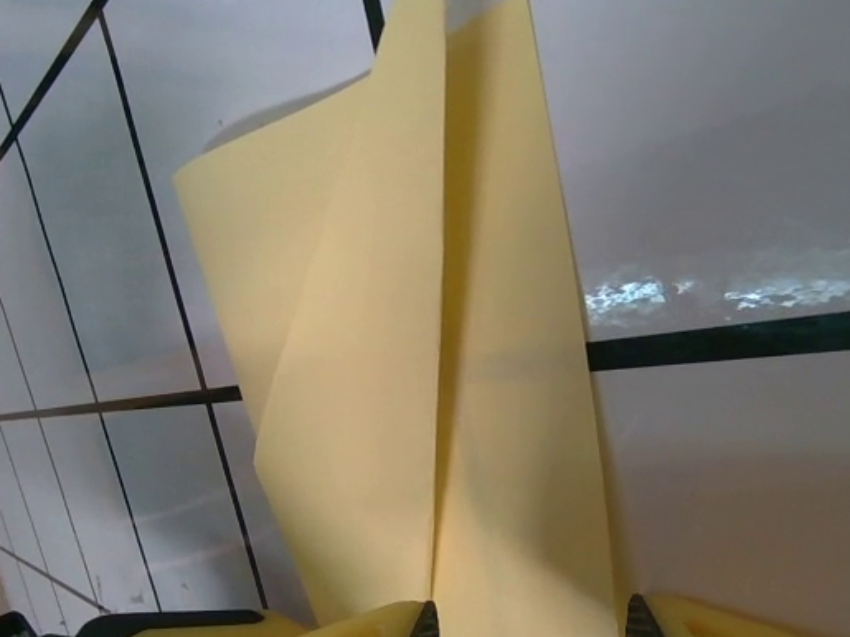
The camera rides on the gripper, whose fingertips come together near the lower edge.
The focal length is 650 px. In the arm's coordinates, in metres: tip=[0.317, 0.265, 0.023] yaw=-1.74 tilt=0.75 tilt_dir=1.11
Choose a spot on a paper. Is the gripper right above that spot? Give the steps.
Paper: pixel (426, 474)
Where the gripper would land: (576, 601)
Offset right in the picture ~ -0.033 m
Offset up in the picture ~ 0.014 m
Picture right, in the arm's axes = (cos(yaw), sin(yaw)) = (cos(-1.74), sin(-1.74)) = (-0.168, -0.986)
Picture up, in the arm's axes = (-sin(yaw), cos(yaw)) = (0.986, -0.168)
Move = offset right * picture right + offset up * picture up = -0.033 * (-0.168, -0.986) + 0.014 * (0.986, -0.168) = (0.019, 0.030) m
Target = tip + move = (0.317, 0.265) + (0.019, 0.030) = (0.336, 0.295) m
Distance to move = sqrt(0.019**2 + 0.030**2) = 0.036 m
Lined up (within 0.02 m)? 0.036 >= 0.02, so no
